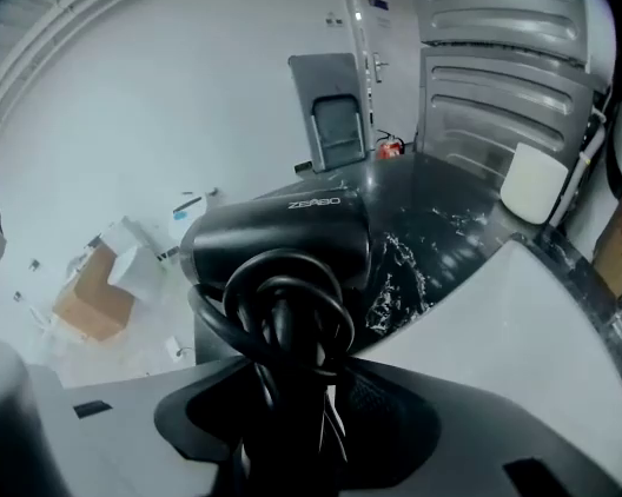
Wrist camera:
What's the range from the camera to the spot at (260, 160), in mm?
roughly 1642 mm
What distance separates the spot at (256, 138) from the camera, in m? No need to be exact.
roughly 1.50 m
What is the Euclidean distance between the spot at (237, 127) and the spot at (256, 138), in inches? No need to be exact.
roughly 8 in
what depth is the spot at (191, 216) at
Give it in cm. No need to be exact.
roughly 153 cm
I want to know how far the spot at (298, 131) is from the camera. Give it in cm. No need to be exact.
roughly 158 cm
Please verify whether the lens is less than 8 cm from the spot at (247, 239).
no
